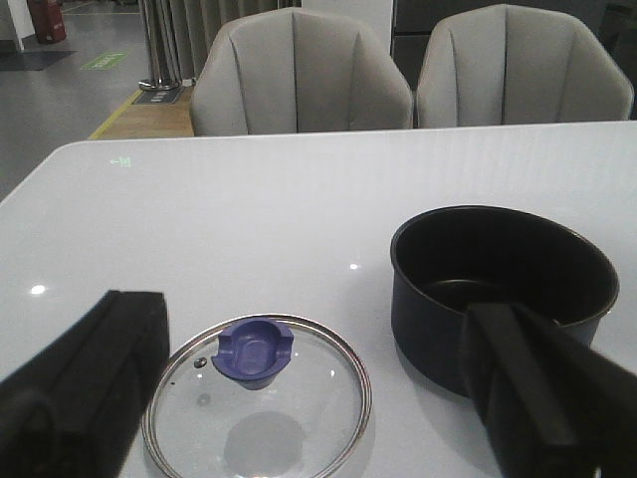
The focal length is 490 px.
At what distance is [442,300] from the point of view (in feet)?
1.57

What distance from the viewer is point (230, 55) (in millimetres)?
1083

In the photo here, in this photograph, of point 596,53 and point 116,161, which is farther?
point 596,53

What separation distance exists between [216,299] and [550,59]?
1.02 meters

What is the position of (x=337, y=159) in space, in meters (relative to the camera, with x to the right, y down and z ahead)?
(0.030, -0.093, 0.794)

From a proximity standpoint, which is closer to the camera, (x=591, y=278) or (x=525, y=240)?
(x=591, y=278)

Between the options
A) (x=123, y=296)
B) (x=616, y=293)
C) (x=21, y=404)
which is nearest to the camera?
(x=21, y=404)

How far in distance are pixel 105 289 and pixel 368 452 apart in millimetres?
321

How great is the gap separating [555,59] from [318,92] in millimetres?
555

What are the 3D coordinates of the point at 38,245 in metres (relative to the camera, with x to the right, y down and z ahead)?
(-0.332, 0.034, 0.583)

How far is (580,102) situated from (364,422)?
1.04 meters

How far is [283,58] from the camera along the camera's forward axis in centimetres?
113.8

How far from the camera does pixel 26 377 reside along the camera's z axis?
0.07 metres

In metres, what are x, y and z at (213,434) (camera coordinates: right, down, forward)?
(-0.077, 0.159, 0.359)

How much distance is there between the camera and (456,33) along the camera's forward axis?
1140mm

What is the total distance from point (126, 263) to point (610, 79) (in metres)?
1.07

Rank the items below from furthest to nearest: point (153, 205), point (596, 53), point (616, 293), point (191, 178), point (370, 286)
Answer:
point (596, 53) > point (191, 178) > point (153, 205) > point (370, 286) > point (616, 293)

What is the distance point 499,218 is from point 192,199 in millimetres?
410

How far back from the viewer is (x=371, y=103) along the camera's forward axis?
3.636 feet

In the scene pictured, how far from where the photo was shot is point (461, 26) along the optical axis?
1147 mm

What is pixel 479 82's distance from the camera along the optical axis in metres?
1.17

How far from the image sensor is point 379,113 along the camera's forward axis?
1.10m

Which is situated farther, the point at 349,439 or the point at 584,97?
the point at 584,97
